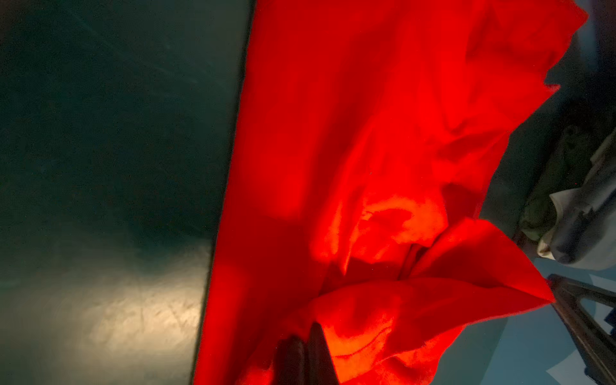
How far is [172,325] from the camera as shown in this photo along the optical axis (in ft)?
0.362

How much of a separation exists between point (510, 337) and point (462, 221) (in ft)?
1.777

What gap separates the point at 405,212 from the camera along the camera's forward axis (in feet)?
0.468

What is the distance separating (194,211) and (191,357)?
0.262ft

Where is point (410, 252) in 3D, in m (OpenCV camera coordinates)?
(0.087, 0.042, 0.179)

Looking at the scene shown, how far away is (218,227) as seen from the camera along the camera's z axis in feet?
0.360

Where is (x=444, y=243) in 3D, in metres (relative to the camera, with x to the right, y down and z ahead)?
(0.111, 0.034, 0.172)

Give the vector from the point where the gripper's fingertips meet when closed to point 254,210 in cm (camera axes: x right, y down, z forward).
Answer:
(-2.5, -4.5, 1.4)

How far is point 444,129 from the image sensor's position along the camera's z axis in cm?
15.5

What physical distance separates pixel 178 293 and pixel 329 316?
8.0 centimetres

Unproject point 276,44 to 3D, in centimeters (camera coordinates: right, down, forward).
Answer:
(-1.3, -6.2, 9.3)

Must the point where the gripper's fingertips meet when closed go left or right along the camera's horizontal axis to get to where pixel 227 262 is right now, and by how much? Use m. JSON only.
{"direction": "left", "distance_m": 0.039}

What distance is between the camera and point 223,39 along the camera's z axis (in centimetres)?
9.2

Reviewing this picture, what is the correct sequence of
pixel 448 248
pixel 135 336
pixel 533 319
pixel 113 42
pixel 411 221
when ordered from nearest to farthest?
pixel 113 42
pixel 135 336
pixel 411 221
pixel 448 248
pixel 533 319

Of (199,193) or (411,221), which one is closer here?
(199,193)

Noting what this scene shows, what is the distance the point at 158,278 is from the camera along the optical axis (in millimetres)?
102

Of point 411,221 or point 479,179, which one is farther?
point 479,179

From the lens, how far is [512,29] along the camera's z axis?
0.155 meters

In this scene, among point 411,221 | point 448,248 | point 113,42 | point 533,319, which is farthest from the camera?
point 533,319

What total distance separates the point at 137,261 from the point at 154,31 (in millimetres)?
88

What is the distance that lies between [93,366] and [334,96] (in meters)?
0.161

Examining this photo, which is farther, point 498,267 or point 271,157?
point 498,267

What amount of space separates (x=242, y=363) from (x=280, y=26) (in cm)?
16.5

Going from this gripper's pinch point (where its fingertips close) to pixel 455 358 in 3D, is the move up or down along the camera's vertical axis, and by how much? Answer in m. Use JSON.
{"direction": "down", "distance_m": 0.201}

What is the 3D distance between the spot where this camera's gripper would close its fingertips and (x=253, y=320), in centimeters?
4.1

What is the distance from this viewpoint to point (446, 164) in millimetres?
164

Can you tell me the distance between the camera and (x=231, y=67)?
0.315ft
